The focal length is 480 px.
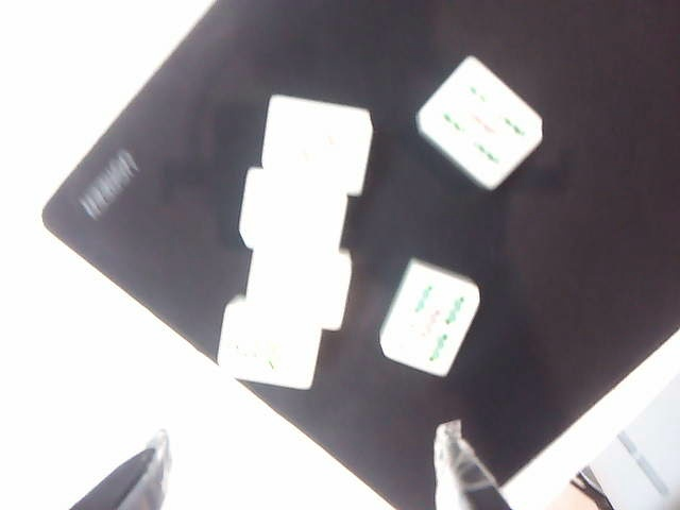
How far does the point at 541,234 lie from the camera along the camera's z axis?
0.238 metres

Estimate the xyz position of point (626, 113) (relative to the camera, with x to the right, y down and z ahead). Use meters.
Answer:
(0.130, -0.067, 0.227)

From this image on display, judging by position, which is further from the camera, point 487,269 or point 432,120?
point 487,269

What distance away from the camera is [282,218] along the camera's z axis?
8.78 inches

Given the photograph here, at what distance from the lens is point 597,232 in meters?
0.236

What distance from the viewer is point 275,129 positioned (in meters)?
0.219

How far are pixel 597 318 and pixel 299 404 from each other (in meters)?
0.160

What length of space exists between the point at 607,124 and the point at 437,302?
0.116 metres

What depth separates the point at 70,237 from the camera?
0.251 metres

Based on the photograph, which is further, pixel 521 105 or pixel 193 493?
pixel 193 493

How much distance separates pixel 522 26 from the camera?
0.224 m

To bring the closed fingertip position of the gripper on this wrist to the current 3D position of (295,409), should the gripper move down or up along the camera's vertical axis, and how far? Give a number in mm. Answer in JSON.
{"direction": "down", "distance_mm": 45}

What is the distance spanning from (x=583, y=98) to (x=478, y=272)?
0.095 metres

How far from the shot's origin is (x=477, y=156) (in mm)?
213

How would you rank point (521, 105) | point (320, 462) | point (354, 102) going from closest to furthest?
1. point (521, 105)
2. point (354, 102)
3. point (320, 462)

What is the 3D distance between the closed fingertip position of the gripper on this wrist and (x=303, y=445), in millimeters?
184

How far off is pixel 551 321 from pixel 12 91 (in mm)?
295

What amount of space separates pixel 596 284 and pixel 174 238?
0.700ft

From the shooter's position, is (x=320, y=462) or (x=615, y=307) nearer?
(x=615, y=307)

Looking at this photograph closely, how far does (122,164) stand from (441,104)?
0.158 m

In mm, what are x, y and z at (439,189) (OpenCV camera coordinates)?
(44, -33, 237)

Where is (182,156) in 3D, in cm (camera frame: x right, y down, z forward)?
(-8.3, -5.0, 24.1)

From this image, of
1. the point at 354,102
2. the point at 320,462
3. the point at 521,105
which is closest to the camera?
the point at 521,105

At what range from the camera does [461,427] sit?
0.257 meters

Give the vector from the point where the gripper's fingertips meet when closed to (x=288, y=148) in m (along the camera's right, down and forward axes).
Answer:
(-0.018, -0.087, 0.124)

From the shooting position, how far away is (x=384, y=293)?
0.247 metres

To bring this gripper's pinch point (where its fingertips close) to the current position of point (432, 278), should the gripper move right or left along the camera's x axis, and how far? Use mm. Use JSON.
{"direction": "right", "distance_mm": 48}
